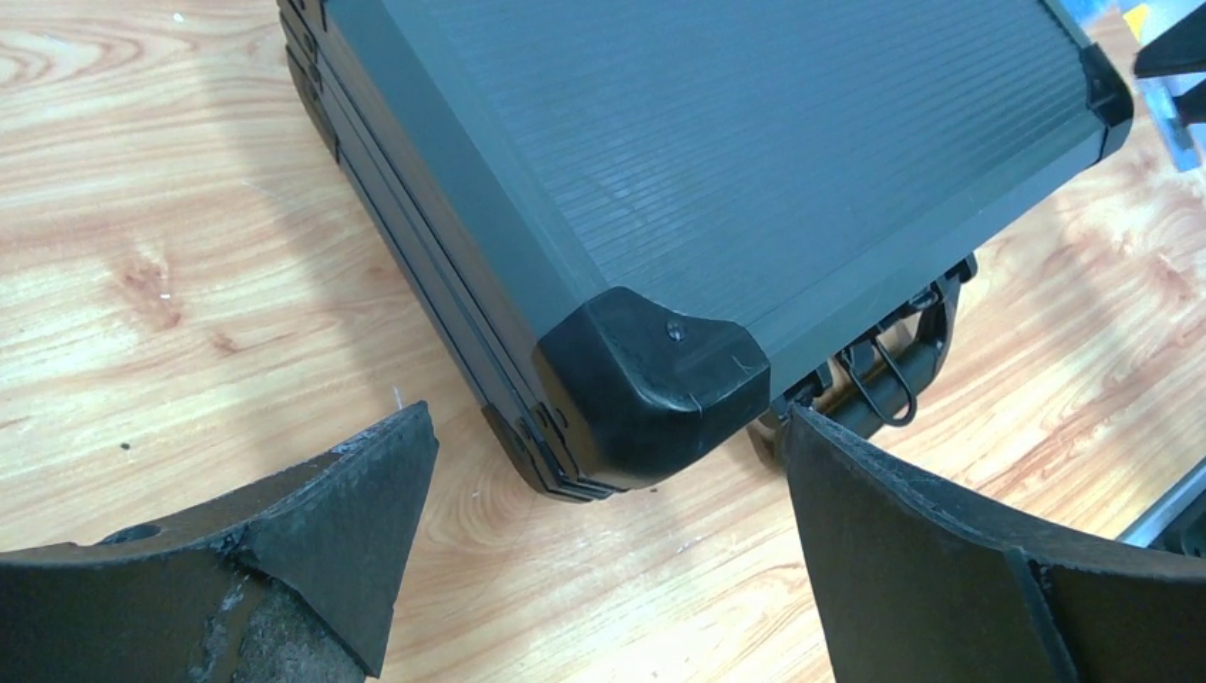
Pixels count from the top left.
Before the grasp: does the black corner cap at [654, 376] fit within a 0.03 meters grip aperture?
No.
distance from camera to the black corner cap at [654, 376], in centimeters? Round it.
15
